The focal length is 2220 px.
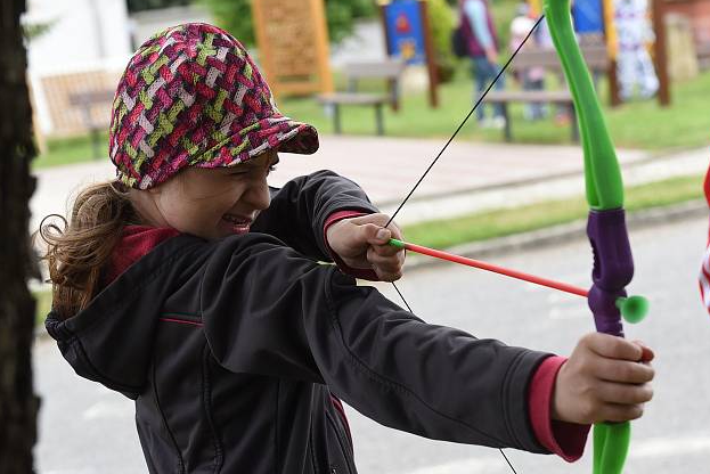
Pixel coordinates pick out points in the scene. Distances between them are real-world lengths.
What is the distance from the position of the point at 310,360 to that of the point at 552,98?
19.6 meters

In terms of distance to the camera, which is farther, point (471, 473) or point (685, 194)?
point (685, 194)

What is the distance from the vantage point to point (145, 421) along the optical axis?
146 inches

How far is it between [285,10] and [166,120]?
30.9 meters

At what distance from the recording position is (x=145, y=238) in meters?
3.58

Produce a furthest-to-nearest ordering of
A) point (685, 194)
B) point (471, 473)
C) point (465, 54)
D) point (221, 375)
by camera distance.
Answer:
point (465, 54) > point (685, 194) > point (471, 473) > point (221, 375)

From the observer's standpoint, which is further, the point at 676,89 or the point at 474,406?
the point at 676,89

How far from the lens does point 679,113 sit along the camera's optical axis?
978 inches

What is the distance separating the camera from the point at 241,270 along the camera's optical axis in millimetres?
3082

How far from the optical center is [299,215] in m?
4.00

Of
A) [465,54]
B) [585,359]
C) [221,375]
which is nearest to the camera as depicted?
[585,359]

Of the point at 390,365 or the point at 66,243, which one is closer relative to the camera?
the point at 390,365

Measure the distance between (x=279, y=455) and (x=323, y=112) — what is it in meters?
29.9

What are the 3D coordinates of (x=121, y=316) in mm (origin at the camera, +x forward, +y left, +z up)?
(3423, 361, -122)

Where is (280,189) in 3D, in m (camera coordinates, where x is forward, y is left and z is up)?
(4.09, 0.14, 0.09)

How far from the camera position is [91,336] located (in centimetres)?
347

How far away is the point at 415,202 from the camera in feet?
59.2

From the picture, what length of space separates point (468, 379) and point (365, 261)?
0.98 m

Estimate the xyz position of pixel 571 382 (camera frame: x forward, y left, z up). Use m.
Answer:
(2.35, -0.23, -0.15)

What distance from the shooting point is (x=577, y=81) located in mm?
2552

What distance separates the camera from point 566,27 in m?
2.54

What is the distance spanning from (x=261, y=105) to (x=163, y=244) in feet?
0.89

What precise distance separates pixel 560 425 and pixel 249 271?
0.75 metres
